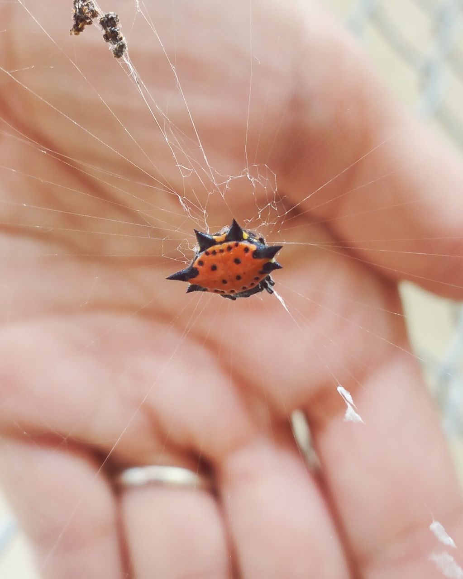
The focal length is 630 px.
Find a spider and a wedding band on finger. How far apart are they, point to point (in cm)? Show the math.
Spider: pixel (231, 263), depth: about 7.7 cm
Wedding band on finger: pixel (162, 477), depth: about 11.0 cm
Gap across the image: about 3.8 cm
Depth gap = 11.0 - 7.7 = 3.3 cm
Total distance = sqrt(gap across the image^2 + depth gap^2) = sqrt(3.8^2 + 3.3^2) = 5.0 cm
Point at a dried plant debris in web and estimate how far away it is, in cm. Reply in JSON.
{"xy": [113, 33], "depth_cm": 8.4}
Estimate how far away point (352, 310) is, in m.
0.110
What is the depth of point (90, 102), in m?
0.095
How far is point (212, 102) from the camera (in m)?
0.096
